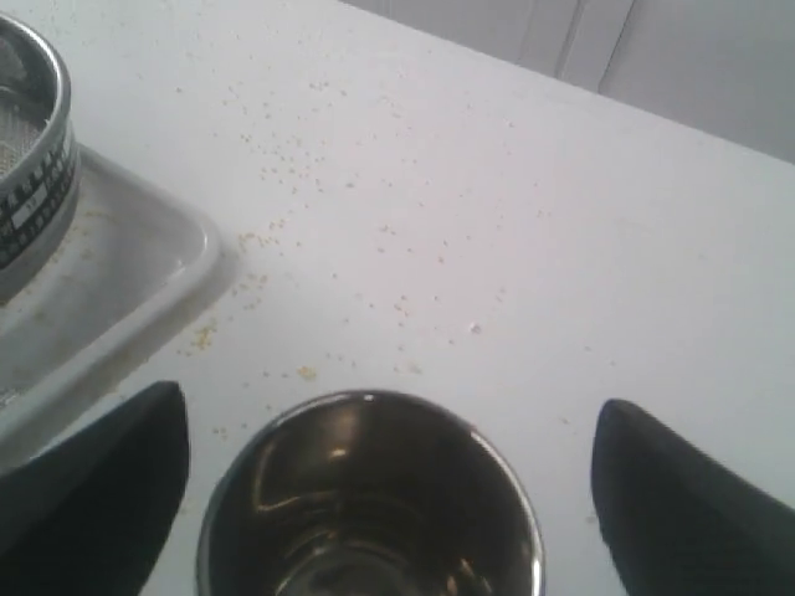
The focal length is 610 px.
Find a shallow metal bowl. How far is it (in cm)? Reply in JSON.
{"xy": [368, 493], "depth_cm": 16.3}
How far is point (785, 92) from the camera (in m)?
0.768
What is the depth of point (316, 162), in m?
0.340
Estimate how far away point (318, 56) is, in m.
0.425
